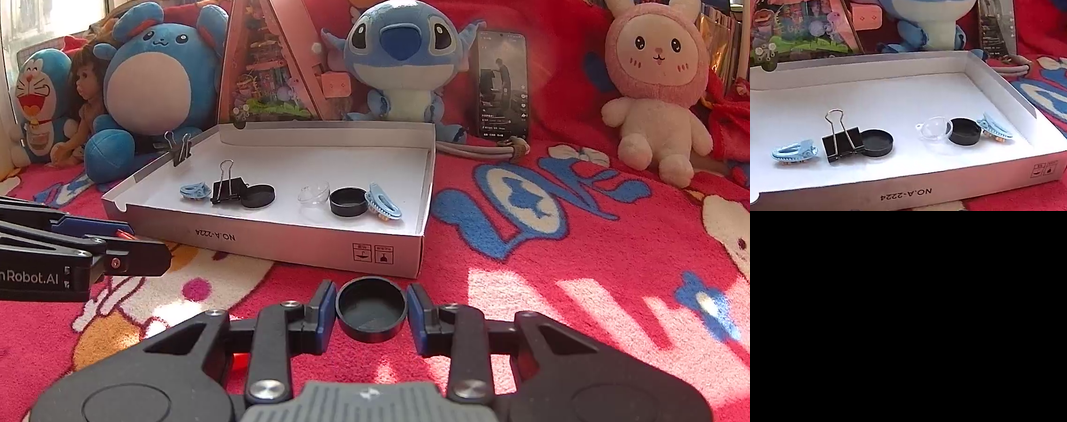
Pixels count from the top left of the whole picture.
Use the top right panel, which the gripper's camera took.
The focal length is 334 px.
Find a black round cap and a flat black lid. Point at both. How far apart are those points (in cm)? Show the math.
Black round cap: at (967, 132), depth ≈ 32.5 cm
Flat black lid: at (876, 143), depth ≈ 30.2 cm
Difference across the image ≈ 8.7 cm
Depth difference = 32.5 - 30.2 = 2.3 cm
Straight-line distance = sqrt(difference across the image^2 + depth difference^2) = sqrt(8.7^2 + 2.3^2) = 9.0 cm
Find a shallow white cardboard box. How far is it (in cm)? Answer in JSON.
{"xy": [886, 200], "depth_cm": 23.2}
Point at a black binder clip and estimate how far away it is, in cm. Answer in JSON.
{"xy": [841, 142], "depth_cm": 28.3}
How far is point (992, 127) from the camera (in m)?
0.324
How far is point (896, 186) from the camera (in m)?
0.227
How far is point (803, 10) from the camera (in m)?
0.380
